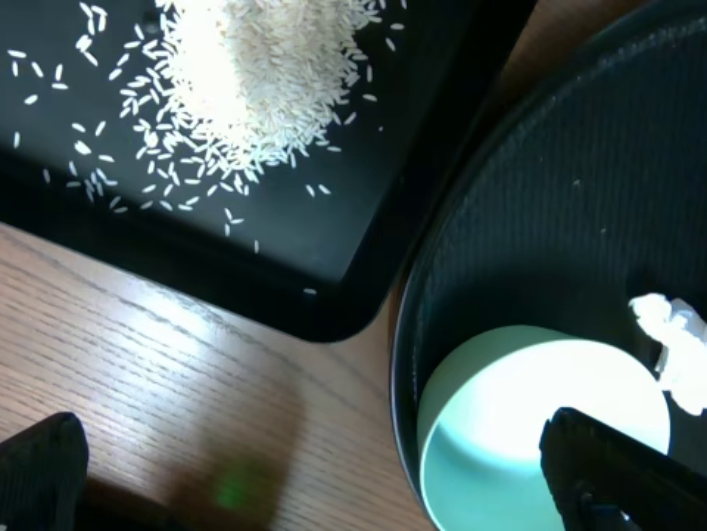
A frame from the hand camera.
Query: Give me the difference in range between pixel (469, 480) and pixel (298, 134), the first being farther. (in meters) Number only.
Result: 0.047
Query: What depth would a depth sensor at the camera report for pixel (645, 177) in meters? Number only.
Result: 0.249
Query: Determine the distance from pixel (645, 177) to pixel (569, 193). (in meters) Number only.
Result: 0.040
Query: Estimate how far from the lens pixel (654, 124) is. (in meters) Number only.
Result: 0.242
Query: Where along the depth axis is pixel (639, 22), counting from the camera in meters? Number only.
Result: 0.222
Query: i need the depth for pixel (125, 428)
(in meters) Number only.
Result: 0.248
